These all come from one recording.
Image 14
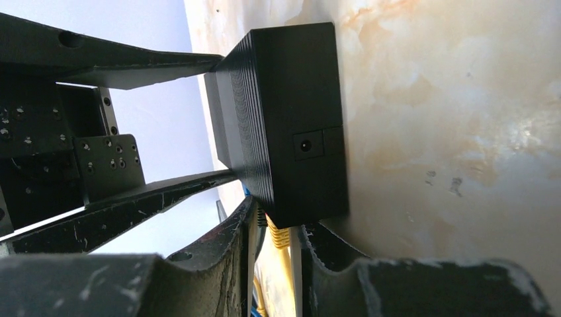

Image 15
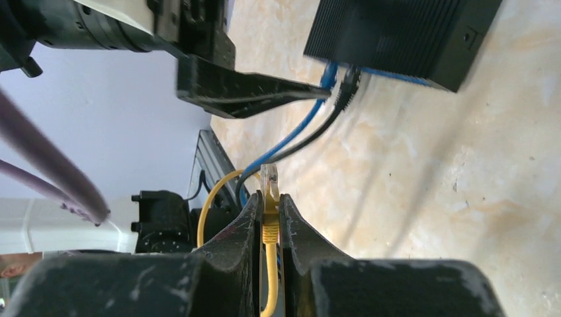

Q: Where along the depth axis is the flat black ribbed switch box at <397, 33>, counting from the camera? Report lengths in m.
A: From where the picture was taken, the flat black ribbed switch box at <397, 33> is about 0.181 m away.
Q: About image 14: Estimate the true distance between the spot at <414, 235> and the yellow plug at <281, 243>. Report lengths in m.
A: distance from the spot at <414, 235> to the yellow plug at <281, 243> is roughly 0.090 m
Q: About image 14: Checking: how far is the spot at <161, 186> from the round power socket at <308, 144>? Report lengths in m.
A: From the spot at <161, 186> to the round power socket at <308, 144> it is 0.109 m.
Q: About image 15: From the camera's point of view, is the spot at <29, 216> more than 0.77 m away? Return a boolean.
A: False
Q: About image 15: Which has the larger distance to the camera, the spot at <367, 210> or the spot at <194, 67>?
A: Of the spot at <367, 210> and the spot at <194, 67>, the one sitting further away is the spot at <367, 210>.
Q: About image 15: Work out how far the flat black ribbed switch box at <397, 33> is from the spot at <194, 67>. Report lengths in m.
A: The vector from the flat black ribbed switch box at <397, 33> to the spot at <194, 67> has a length of 0.129 m.
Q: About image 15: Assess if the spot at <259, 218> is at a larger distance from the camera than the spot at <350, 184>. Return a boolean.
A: False
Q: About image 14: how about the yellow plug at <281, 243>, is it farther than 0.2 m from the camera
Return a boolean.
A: False
